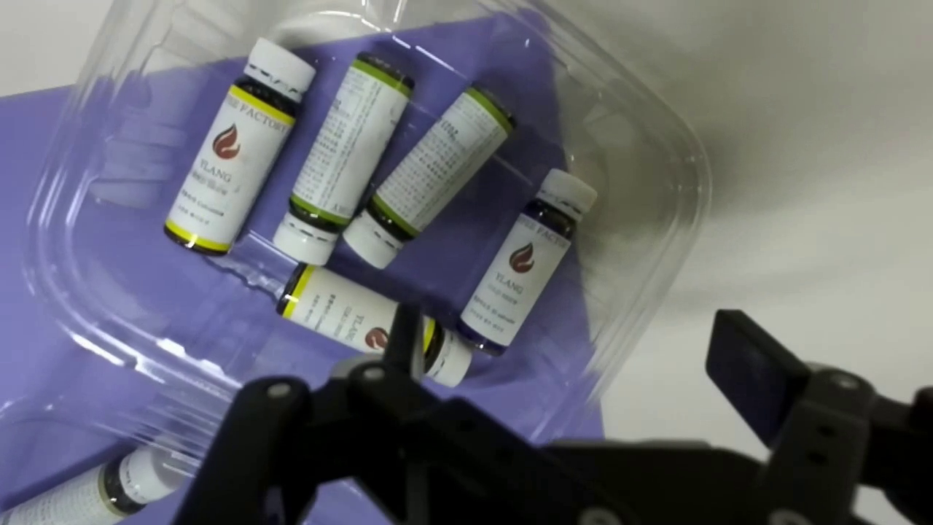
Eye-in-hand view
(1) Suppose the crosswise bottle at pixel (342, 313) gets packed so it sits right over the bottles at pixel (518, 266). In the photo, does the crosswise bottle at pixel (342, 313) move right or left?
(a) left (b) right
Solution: b
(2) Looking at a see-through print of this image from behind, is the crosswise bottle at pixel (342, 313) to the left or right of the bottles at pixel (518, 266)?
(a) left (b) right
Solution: b
